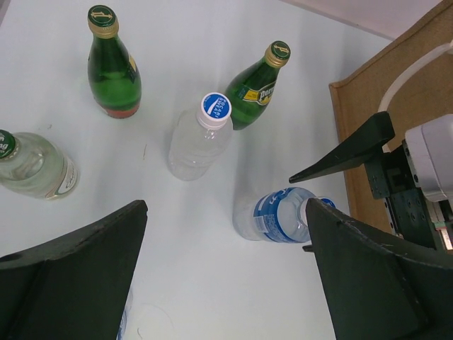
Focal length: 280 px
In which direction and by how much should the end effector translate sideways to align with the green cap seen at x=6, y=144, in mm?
Left by 190 millimetres.

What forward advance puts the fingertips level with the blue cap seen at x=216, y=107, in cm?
12.7 centimetres.

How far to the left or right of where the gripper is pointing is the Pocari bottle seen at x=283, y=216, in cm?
Right by 6.0 centimetres.

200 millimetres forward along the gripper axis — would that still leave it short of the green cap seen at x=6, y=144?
No.

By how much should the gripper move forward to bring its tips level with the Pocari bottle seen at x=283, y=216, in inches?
2.7 inches.

